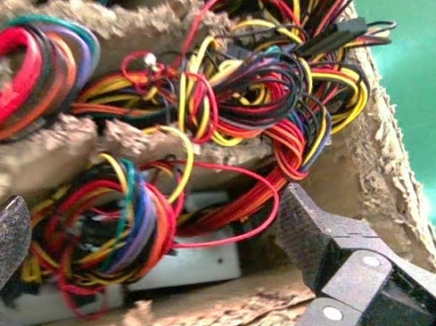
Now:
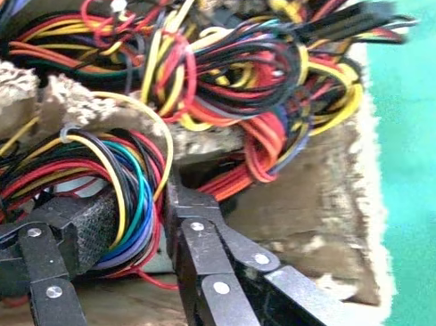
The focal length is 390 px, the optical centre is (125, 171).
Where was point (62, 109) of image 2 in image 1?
[120, 144]
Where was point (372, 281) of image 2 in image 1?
[424, 251]
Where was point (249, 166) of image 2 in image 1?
[281, 167]
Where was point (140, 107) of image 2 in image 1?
[180, 134]
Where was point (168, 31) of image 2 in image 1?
[191, 72]
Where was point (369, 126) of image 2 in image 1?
[389, 113]
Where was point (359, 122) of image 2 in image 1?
[380, 111]
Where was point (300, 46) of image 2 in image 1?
[302, 62]
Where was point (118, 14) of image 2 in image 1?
[151, 67]
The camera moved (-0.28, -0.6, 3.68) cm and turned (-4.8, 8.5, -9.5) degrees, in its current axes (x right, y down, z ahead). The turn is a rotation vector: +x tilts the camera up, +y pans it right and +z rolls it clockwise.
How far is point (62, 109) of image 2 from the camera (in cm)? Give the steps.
Same point in image 1: (120, 144)
Lens distortion: small
Without the rotation = (120, 144) rotated by (4.8, -8.5, 9.5) degrees = (69, 105)
Shift in x = 69 − 62 = 7 px, too small to triangulate
Depth ≈ 12.3 cm
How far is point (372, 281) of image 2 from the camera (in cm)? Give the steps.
Same point in image 1: (424, 251)
Lens distortion: small
Without the rotation = (424, 251) rotated by (4.8, -8.5, 9.5) degrees = (325, 250)
Shift in x = 325 − 372 = -47 px
Pixels from centre = 325 − 125 = 200 px
Depth = (focal length × move right − pixels from centre × move ahead) / shift = (390 × (-0.28) − 200 × 3.68) / (-47) = (-109.2 − 736) / (-47) = -845.2 / (-47) = 18.0 cm
